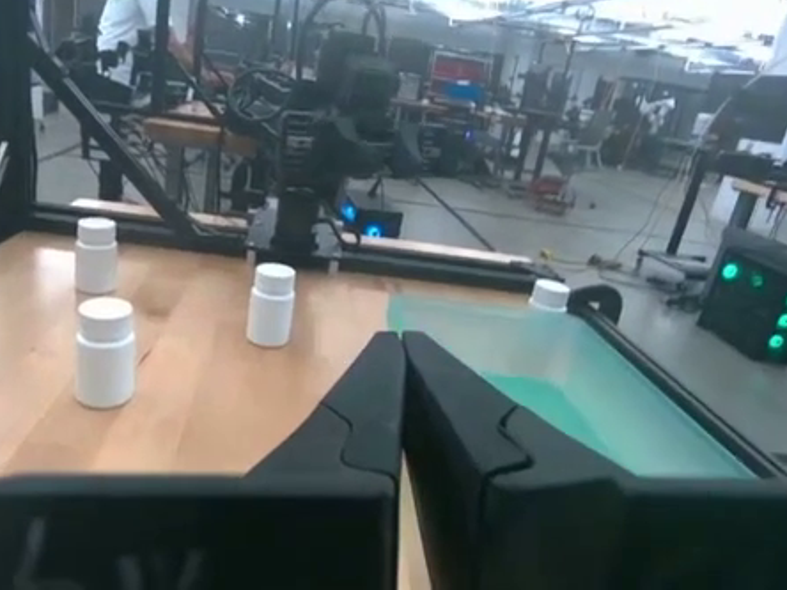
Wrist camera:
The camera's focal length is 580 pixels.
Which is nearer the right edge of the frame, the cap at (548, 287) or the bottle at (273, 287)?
the cap

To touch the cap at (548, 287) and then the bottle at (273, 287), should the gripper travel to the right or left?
left

